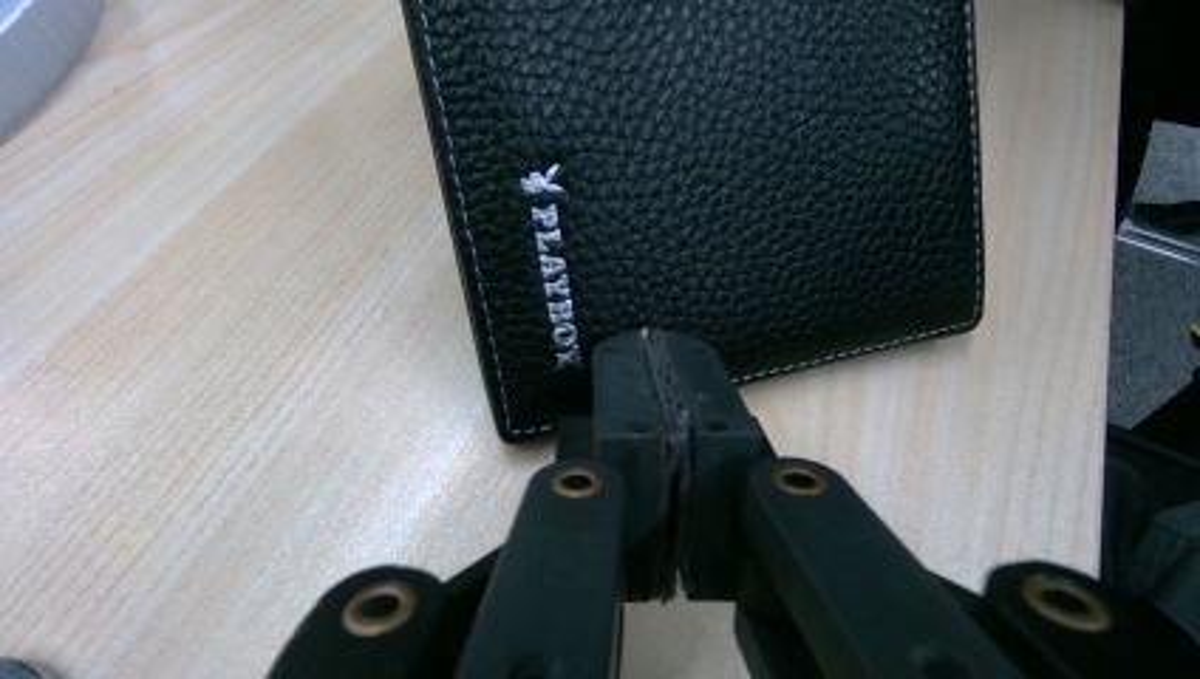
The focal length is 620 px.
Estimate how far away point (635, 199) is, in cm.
11.0
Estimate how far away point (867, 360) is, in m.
0.131
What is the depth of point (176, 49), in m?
0.172
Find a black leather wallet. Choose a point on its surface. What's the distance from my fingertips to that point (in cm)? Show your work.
Where the fingertips would meet: at (652, 380), depth ~ 11.4 cm
Black leather wallet: at (706, 154), depth ~ 11.1 cm
Forward = object depth - fingertip depth = 11.1 - 11.4 = -0.3 cm
Right of the fingertips ~ 1.0 cm
Down from the fingertips ~ -4.1 cm
Distance = sqrt(forward**2 + right**2 + down**2) = sqrt((-0.3)**2 + 1.0**2 + (-4.1)**2) = 4.2 cm
